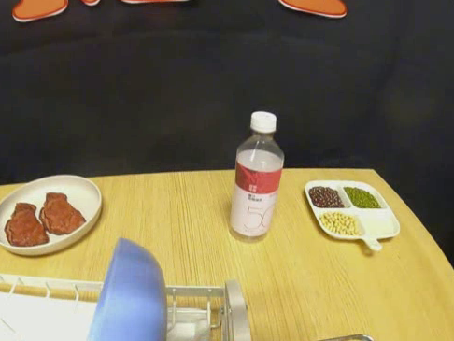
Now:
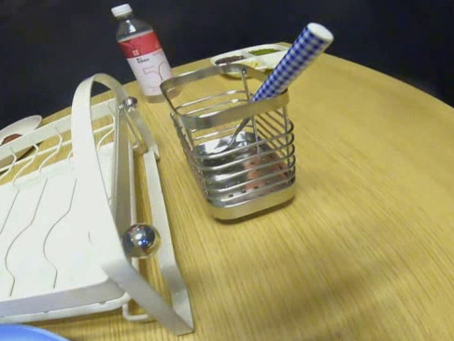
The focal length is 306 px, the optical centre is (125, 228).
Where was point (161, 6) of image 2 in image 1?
[274, 86]
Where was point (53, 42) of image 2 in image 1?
[138, 87]
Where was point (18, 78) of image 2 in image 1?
[80, 113]
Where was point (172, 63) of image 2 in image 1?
hidden
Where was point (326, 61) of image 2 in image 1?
[409, 230]
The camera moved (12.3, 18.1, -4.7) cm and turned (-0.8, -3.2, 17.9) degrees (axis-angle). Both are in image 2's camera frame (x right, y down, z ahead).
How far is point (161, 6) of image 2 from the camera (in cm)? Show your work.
Same point in image 1: (274, 86)
Lens distortion: too large to triangulate
Depth by eye ≈ 50.8 cm
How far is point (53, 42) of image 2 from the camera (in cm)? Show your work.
Same point in image 1: (138, 87)
Lens distortion: too large to triangulate
Depth by eye ≈ 57.1 cm
